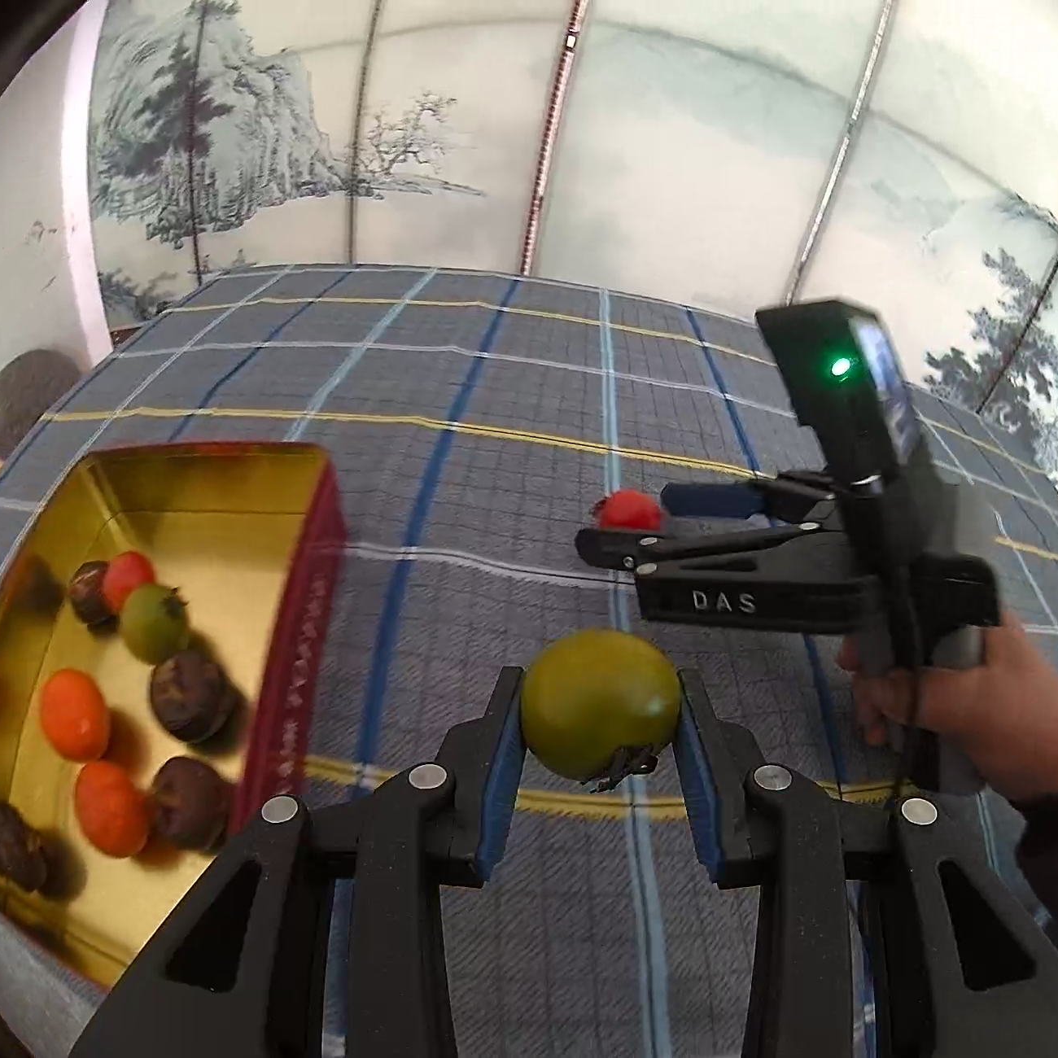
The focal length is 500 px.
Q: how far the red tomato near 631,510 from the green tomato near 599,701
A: About 16.2 centimetres
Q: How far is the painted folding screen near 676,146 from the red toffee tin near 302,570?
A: About 85.8 centimetres
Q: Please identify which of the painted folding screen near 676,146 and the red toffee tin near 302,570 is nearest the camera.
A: The red toffee tin
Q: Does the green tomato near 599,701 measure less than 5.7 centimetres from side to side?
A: Yes
